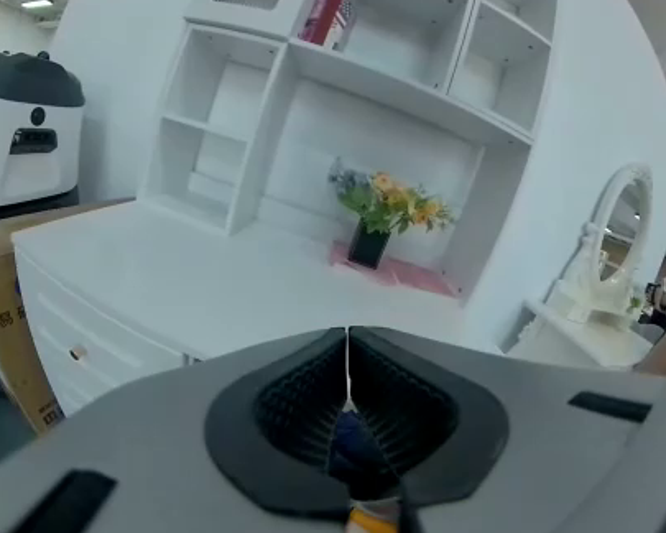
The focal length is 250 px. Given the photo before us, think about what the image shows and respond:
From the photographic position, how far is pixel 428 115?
0.632m

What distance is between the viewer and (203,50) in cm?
48.0

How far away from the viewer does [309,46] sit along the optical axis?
1.394 feet

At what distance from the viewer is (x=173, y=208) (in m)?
0.602

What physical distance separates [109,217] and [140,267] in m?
0.212

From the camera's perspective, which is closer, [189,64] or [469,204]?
[189,64]

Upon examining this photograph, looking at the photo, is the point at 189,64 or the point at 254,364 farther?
the point at 189,64

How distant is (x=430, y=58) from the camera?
1.916 ft

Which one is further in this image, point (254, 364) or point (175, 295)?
point (175, 295)

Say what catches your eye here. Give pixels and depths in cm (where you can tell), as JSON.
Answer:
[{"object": "white-and-black rounded machine", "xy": [0, 130]}, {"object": "dark pot", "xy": [369, 245], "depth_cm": 68.3}, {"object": "brown cardboard box", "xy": [0, 288]}]

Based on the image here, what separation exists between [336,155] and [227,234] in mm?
422

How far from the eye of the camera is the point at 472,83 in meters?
0.630

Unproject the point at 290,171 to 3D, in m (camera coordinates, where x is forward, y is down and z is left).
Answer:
(0.769, -0.308, 0.144)

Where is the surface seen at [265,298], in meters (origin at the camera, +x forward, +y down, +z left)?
(0.450, 0.060, 0.121)

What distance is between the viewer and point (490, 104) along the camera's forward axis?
65.7 cm

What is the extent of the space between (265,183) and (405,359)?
77.9cm

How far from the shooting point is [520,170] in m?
0.550

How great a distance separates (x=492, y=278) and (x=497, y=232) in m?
0.403
